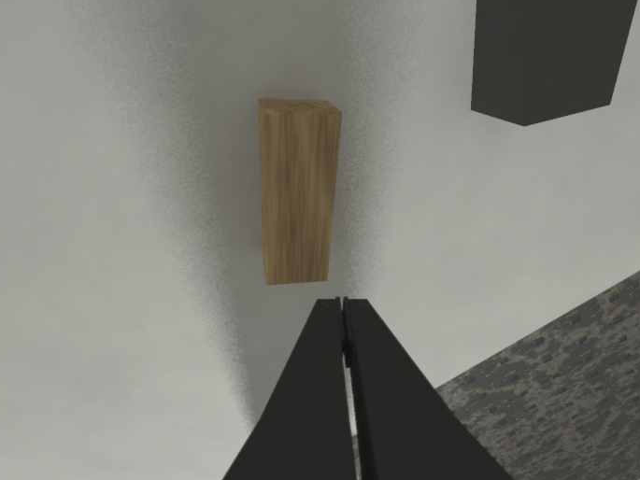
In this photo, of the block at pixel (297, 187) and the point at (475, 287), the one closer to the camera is the block at pixel (297, 187).
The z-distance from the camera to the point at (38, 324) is 18 cm.
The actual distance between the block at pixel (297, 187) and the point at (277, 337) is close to 12 cm.
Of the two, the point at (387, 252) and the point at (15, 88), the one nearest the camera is the point at (15, 88).
